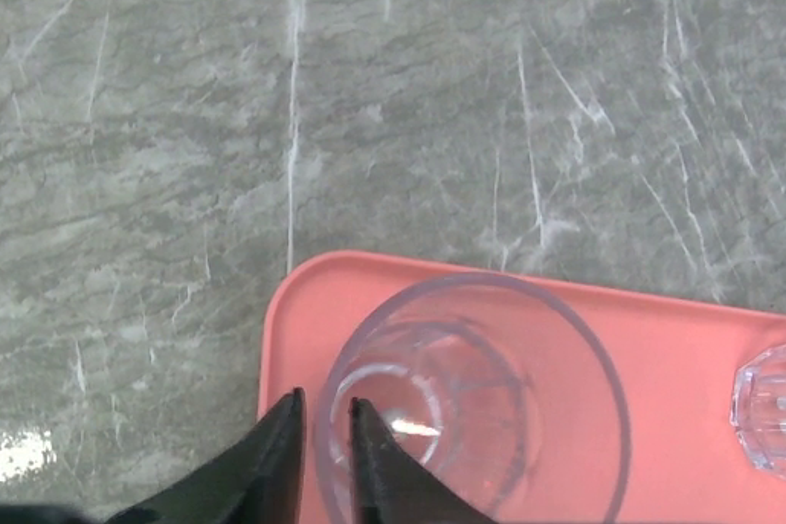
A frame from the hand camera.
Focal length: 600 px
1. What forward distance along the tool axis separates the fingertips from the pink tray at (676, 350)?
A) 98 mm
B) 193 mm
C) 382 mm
A
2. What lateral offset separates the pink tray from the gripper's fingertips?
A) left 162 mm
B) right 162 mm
B
